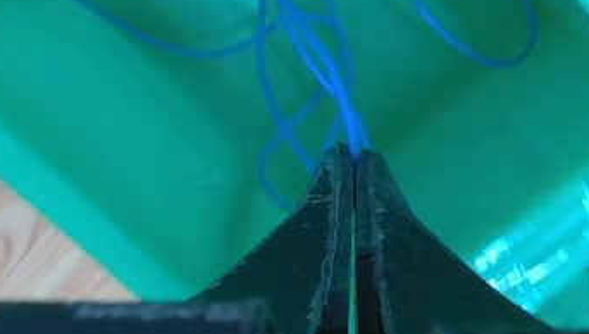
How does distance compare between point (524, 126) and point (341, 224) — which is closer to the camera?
point (341, 224)

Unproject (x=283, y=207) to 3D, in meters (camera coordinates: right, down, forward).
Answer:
(-0.003, 0.012, 0.230)

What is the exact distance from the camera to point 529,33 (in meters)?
0.214

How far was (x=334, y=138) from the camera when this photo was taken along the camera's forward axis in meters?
0.232

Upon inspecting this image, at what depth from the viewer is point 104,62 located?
19.7 cm

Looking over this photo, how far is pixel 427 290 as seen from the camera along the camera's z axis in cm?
8.2

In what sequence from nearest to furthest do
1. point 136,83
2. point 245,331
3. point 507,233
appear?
point 245,331 → point 507,233 → point 136,83

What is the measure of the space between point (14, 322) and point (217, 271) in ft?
0.465

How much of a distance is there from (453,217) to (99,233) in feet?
0.255

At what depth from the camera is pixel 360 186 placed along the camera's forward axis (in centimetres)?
12.1

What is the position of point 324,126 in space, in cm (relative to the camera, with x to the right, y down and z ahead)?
(1.0, -1.3, 23.2)

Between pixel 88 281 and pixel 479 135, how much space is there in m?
0.142

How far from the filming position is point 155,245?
0.166 m

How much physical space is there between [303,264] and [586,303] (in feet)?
0.640

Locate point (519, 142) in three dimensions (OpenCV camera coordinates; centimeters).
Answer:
(5.4, -0.6, 17.4)

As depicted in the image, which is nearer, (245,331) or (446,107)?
(245,331)

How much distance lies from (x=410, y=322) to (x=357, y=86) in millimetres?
159

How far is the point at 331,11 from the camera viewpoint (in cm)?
21.6

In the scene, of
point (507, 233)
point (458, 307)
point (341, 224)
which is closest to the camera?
point (458, 307)

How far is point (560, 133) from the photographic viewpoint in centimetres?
16.2

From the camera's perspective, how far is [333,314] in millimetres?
76

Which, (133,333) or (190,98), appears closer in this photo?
(133,333)

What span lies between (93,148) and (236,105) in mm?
66
